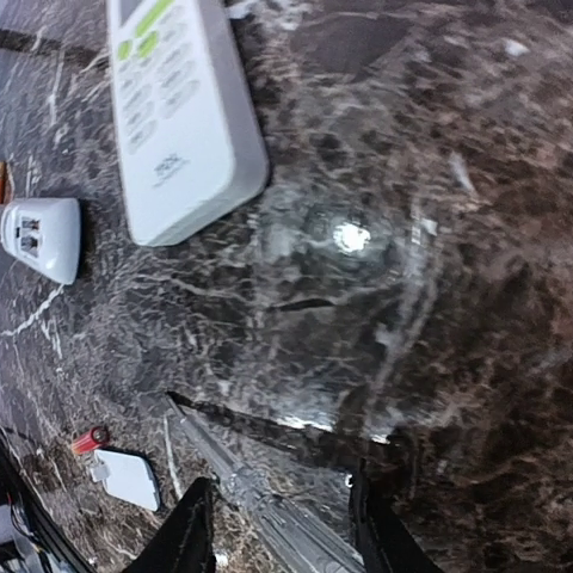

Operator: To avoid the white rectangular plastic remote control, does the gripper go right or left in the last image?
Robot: Right.
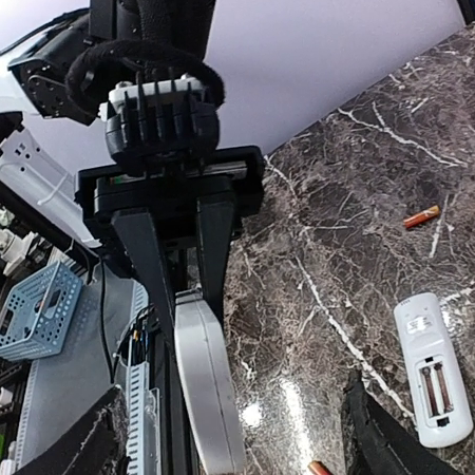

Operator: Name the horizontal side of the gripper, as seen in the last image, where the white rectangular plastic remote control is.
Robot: Right.
